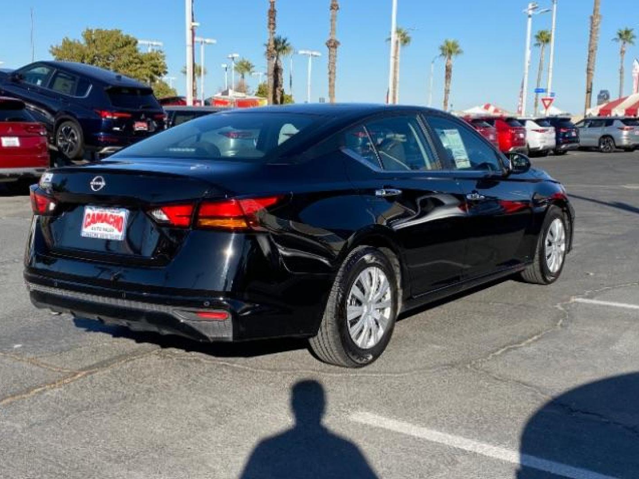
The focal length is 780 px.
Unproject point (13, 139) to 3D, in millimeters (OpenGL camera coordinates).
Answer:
(-4891, 1592, -12488)

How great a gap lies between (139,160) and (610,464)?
2992 mm

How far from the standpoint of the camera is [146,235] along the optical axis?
412 cm

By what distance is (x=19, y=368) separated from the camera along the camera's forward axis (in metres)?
4.62

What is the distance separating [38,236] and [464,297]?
3565mm

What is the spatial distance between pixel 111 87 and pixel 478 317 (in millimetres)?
10742

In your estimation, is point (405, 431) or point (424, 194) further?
point (424, 194)

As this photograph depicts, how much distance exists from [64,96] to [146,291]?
11.9m

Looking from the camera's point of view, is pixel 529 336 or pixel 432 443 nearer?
pixel 432 443

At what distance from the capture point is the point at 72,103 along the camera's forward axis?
14754 millimetres

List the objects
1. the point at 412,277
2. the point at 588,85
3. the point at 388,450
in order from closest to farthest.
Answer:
1. the point at 388,450
2. the point at 412,277
3. the point at 588,85

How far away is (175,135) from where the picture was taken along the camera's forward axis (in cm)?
527

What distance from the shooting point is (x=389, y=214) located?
4836mm

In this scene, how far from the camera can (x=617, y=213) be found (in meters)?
12.7

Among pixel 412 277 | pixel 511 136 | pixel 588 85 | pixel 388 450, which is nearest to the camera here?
pixel 388 450

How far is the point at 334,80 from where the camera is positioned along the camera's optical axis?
45183mm

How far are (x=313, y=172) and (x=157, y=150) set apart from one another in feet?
3.65

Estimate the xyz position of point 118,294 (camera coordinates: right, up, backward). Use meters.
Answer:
(-1.07, -0.29, -4.18)

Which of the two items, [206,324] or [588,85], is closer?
[206,324]

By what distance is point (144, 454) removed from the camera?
352 centimetres

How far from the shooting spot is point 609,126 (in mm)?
35911

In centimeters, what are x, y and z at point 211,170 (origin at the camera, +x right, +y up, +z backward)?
(-58, 37, -422)

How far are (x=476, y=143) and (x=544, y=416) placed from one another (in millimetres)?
2821
